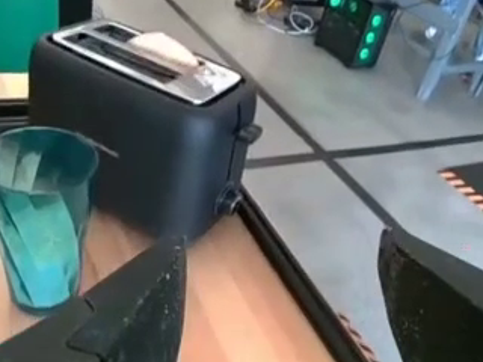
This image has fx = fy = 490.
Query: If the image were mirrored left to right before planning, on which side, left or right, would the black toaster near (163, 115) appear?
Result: right
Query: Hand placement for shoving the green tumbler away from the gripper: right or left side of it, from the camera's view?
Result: right
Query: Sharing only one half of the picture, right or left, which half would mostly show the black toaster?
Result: left
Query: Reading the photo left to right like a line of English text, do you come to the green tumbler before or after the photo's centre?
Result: before
